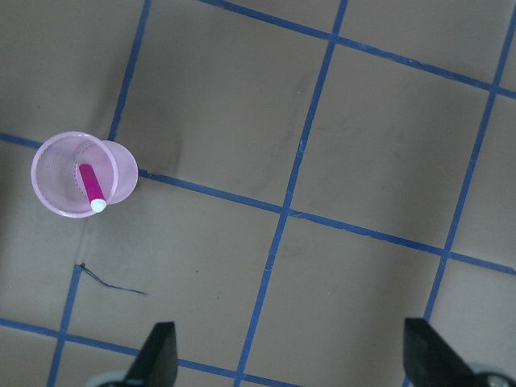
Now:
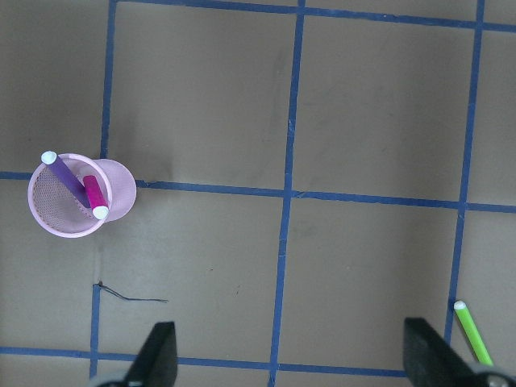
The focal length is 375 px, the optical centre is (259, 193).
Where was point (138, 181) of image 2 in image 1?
[141, 170]
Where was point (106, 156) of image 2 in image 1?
[114, 138]
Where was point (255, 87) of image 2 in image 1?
[274, 102]
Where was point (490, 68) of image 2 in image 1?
[496, 131]
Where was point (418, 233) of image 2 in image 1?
[401, 272]
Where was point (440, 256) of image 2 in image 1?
[416, 298]
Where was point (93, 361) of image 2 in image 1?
[60, 341]
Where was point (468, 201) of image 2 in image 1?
[451, 250]
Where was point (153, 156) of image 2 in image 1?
[161, 149]
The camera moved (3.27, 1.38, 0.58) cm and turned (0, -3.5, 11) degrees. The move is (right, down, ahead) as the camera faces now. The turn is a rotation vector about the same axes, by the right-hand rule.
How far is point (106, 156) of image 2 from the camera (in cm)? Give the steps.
In image 1: (114, 138)
Lens distortion: small
Corrected for the turn = (114, 138) rotated by (0, 3.5, -11) degrees = (132, 165)
Shift in x = 132 - 106 = 26 px
Pixels from centre = 132 - 259 = -127 px
Depth = (focal length * move right - pixels from centre * move ahead) / shift = (375 * 3.27 - (-127) * 0.58) / 26 = (1226.25 - (-73.66)) / 26 = 1299.91 / 26 = 50.0 cm
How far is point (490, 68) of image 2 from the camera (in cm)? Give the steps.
In image 1: (496, 131)
Lens distortion: small
Corrected for the turn = (496, 131) rotated by (0, 3.5, -11) degrees = (512, 80)
Shift in x = 512 - 490 = 22 px
Pixels from centre = 512 - 259 = 253 px
Depth = (focal length * move right - pixels from centre * move ahead) / shift = (375 * 3.27 - 253 * 0.58) / 22 = (1226.25 - 146.74) / 22 = 1079.51 / 22 = 49.1 cm
